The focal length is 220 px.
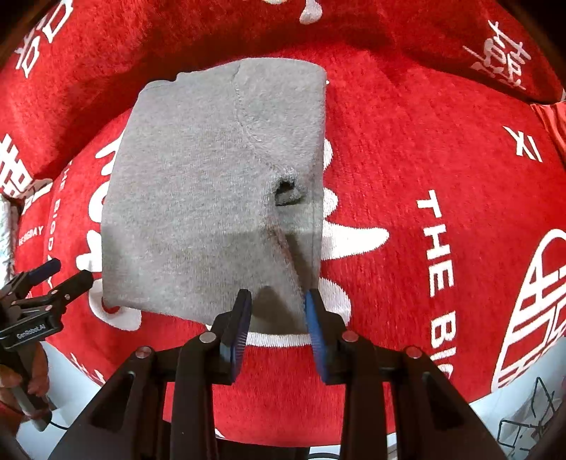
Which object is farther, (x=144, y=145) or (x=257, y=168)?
(x=144, y=145)

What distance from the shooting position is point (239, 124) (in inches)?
6.25

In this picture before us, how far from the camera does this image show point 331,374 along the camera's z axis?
6.5 cm

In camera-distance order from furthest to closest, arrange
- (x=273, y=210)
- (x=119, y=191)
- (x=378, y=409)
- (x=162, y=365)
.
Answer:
(x=119, y=191)
(x=273, y=210)
(x=162, y=365)
(x=378, y=409)

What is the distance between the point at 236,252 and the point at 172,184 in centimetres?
8.4

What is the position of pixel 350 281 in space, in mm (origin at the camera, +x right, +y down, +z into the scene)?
(56, 33, 164)

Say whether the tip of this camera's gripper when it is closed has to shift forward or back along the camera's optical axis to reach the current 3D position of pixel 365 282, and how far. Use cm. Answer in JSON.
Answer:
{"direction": "forward", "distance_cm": 3.4}

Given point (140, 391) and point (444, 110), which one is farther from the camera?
point (444, 110)

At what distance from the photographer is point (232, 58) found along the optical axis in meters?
0.207

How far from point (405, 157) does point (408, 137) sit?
31mm

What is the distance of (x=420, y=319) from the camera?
158mm

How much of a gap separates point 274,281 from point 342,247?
64 mm

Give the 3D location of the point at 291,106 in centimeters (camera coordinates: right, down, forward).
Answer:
(1.0, -10.9, 15.4)

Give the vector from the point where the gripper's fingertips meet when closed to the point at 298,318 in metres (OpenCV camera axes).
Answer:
(0.012, 0.015, 0.009)

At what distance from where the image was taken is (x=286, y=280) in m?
0.138

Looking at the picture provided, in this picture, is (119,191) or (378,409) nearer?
(378,409)

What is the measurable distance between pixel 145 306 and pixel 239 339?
0.401 ft

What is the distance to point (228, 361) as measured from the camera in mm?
69

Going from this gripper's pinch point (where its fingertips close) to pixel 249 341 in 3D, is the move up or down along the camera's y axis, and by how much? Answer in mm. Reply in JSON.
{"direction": "down", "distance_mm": 47}

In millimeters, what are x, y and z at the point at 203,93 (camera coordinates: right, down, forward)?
(-78, -152, 179)

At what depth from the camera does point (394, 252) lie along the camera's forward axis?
16.6 cm

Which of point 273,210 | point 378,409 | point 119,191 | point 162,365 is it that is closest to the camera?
point 378,409

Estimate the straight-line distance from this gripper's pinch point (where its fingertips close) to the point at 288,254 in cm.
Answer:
3.0

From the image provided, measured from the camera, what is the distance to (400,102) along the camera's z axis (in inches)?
7.61

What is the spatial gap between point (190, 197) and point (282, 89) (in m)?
0.122

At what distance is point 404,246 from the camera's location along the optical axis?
16.7 cm

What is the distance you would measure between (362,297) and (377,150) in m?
0.137
